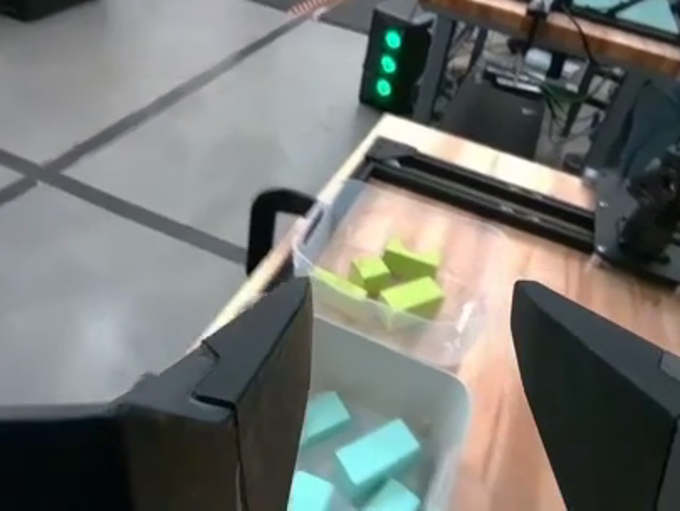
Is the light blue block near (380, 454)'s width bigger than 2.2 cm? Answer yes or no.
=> yes
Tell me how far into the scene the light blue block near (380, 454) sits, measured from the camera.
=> 40.4 cm
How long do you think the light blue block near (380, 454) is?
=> 6.3 cm
